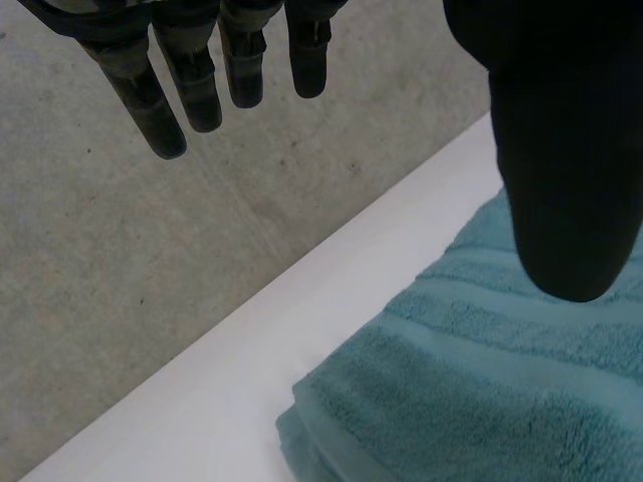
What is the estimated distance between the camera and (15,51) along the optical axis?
51.8 cm

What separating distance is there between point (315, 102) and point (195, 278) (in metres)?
0.363

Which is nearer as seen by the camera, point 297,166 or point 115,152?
point 115,152

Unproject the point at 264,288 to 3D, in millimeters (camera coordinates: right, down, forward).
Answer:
(-96, 74, 654)

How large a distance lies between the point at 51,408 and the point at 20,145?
0.365 meters

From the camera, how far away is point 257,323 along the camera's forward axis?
21.62 inches

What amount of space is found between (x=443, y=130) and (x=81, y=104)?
2.101ft

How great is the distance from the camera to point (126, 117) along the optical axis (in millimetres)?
572

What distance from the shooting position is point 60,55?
538mm

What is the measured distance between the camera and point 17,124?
521mm

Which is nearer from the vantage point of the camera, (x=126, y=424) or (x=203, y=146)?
(x=126, y=424)

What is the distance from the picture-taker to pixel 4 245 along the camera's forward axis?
0.520m

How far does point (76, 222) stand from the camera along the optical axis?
0.552m

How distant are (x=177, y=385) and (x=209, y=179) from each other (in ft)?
1.011

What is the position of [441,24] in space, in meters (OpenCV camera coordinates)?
(0.242, -0.446, 0.794)

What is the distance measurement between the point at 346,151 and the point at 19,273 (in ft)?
1.751

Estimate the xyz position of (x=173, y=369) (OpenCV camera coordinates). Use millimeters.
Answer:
(-218, 182, 574)

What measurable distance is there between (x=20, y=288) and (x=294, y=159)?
443 millimetres

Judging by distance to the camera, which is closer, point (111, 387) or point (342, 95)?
point (111, 387)

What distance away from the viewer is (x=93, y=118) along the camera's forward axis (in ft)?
1.825

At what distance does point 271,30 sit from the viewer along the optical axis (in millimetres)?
655
